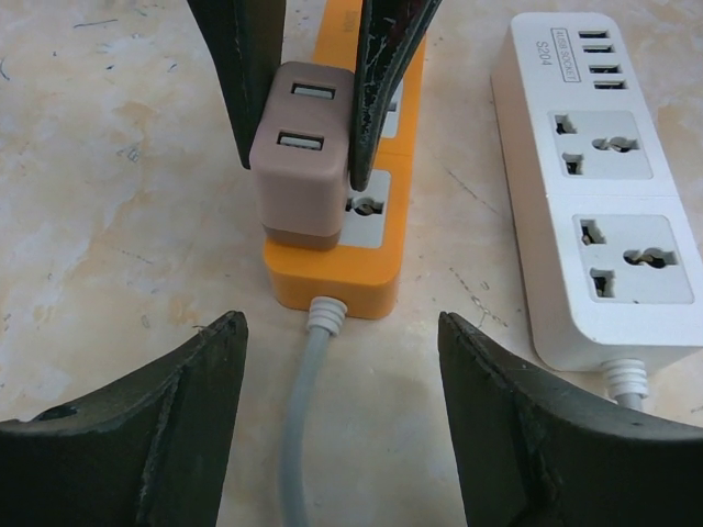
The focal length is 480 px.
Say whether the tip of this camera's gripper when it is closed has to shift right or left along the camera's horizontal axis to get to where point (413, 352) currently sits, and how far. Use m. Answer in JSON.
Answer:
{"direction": "right", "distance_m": 0.027}

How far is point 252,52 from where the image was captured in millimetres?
115

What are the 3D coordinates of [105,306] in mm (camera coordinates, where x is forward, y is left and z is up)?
(190, 100, -18)

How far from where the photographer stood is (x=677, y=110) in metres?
0.232

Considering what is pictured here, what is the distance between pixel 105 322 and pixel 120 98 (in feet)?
0.399

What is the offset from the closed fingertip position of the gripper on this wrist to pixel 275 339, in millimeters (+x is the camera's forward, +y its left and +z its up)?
(35, 26, -10)

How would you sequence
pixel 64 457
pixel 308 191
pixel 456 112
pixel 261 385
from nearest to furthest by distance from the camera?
pixel 64 457
pixel 308 191
pixel 261 385
pixel 456 112

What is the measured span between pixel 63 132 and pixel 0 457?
23.1 centimetres

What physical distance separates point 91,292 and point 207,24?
0.431 ft

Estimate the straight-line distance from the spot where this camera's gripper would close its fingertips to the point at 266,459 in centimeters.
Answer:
5.9

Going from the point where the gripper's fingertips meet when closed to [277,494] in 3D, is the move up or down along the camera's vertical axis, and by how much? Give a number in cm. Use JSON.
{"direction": "down", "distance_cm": 6.0}

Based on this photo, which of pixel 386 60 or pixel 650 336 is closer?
pixel 386 60

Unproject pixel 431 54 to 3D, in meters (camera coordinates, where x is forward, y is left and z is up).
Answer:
(0.250, -0.042, 0.110)

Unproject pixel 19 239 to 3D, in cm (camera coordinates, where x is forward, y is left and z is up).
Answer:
(20.4, 14.6, 1.0)

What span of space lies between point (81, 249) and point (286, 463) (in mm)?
127

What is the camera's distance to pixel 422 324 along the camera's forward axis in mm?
187

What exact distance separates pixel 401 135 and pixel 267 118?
0.239 feet

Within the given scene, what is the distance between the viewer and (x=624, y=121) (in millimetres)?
189

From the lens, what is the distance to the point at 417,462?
0.541 ft

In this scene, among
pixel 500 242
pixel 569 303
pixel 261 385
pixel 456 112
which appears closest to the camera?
pixel 569 303

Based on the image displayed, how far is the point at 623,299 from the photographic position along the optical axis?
0.155 meters

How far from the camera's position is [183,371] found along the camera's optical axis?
3.76 inches

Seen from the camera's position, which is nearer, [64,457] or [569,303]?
[64,457]

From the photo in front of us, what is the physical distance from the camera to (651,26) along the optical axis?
258 millimetres

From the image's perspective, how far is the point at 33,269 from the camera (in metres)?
0.198

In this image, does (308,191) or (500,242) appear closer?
(308,191)

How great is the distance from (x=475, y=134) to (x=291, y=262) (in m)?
0.120
